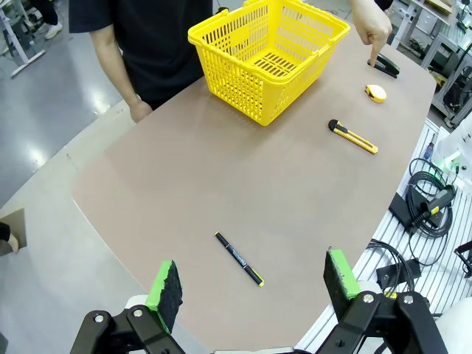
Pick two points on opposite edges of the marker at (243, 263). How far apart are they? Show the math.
Real span: about 13.4 cm
Edges: (216, 233), (263, 285)
Apparent span = sqrt((263 - 216)^2 + (285 - 233)^2) = 70 px
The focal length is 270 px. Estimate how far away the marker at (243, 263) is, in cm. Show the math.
Distance from the camera = focal length * real span / apparent span = 270 * 13.4 / 70 = 51.7 cm
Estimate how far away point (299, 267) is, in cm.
48.6
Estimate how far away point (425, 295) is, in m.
0.578
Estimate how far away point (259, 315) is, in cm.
44.3
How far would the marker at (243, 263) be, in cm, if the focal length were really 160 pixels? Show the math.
Distance from the camera = focal length * real span / apparent span = 160 * 13.4 / 70 = 30.6 cm
